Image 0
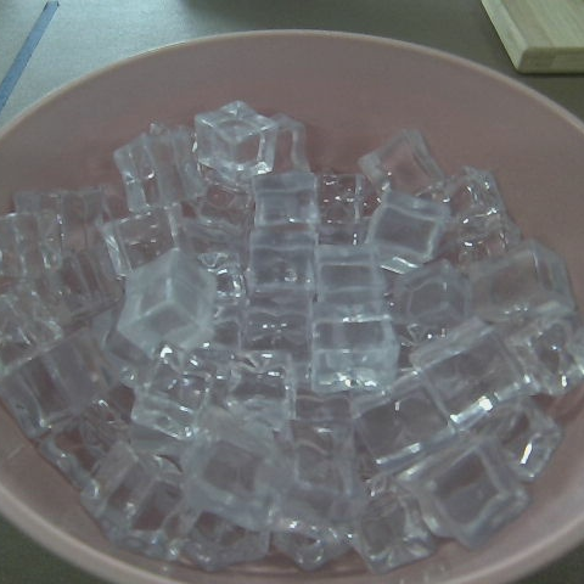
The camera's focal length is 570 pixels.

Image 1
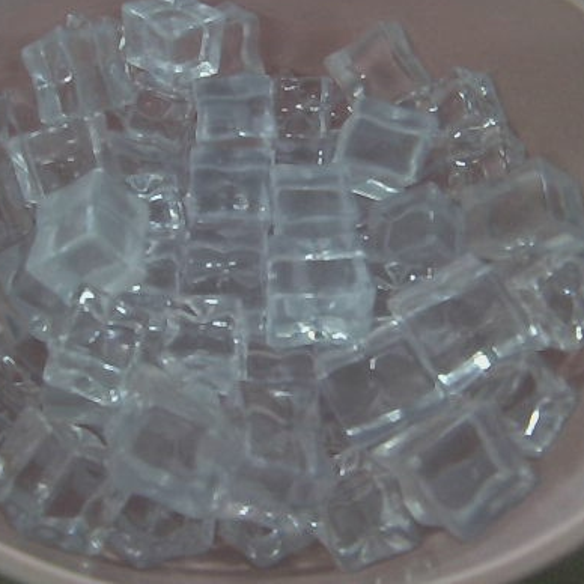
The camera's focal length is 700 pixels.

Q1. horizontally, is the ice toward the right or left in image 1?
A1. Right.

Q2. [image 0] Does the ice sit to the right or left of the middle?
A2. Right.

